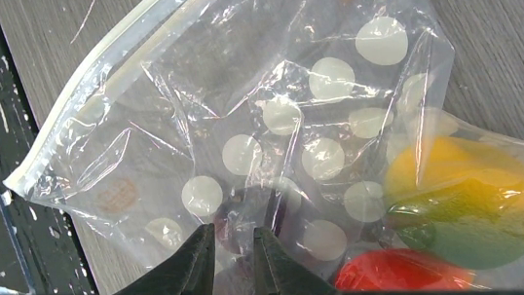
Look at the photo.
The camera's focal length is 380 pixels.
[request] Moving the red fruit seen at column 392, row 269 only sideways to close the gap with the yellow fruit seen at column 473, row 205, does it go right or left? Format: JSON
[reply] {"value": "right"}
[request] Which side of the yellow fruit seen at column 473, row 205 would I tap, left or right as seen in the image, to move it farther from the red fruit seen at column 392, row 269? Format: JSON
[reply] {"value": "left"}
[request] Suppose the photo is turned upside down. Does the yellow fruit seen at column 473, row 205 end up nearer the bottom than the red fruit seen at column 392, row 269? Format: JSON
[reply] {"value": "yes"}
